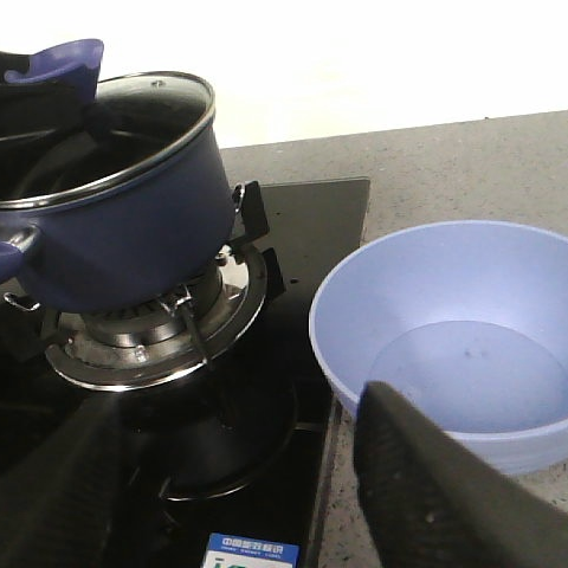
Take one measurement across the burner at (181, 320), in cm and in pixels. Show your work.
Physical span ≈ 16.1 cm
Edge pixels: (55, 368), (265, 289)
Span in the image = √((265 - 55)² + (368 - 289)²) = 224 px
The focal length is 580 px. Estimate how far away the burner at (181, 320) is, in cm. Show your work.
Depth = focal length · physical span / span in the image = 580 · 16.1 / 224 = 41.7 cm
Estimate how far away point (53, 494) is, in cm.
7.8
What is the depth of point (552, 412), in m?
0.286
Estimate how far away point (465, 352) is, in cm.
32.7
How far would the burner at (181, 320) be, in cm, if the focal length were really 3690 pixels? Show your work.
Depth = focal length · physical span / span in the image = 3690 · 16.1 / 224 = 265.2 cm
